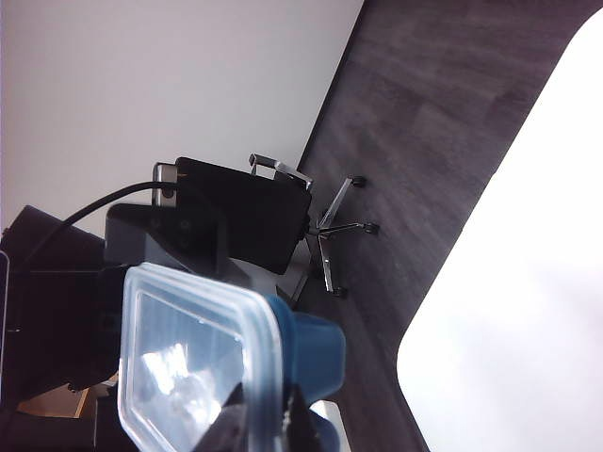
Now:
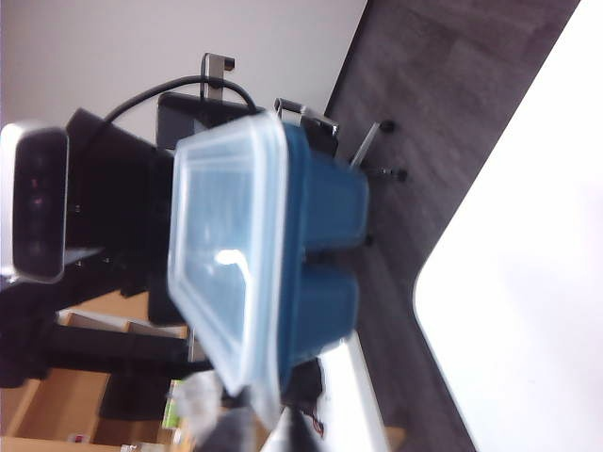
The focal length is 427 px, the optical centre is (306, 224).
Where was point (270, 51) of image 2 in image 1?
[246, 108]
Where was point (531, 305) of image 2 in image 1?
[515, 381]
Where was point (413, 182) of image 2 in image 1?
[385, 235]
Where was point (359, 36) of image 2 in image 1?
[331, 96]
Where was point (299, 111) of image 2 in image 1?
[273, 166]
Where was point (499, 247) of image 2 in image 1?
[480, 318]
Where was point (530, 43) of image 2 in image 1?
[492, 109]
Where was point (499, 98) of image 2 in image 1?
[465, 159]
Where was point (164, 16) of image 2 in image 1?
[141, 73]
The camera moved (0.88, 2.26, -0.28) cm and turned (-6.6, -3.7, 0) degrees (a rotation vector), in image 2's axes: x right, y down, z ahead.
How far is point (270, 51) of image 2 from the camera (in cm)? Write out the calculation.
Same point in image 1: (246, 108)
Lens distortion: small
With the camera's turn undone = (246, 108) rotated by (6.6, 3.7, 0) degrees = (272, 54)
Shift in y = 54 - 51 = 3 px, too small to triangulate
Depth ~ 315.8 cm
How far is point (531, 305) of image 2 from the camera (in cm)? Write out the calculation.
Same point in image 1: (515, 381)
Lens distortion: small
With the camera's turn undone = (515, 381) rotated by (6.6, 3.7, 0) degrees = (542, 331)
Shift in y = 331 - 305 = 26 px
Pixels from centre = 331 - 224 = 107 px
Depth = (focal length * move down - pixels from centre * move ahead) / shift = (427 * 2.26 - 107 * (-0.28)) / 26 = (965.02 - (-29.96)) / 26 = 994.98 / 26 = 38.3 cm
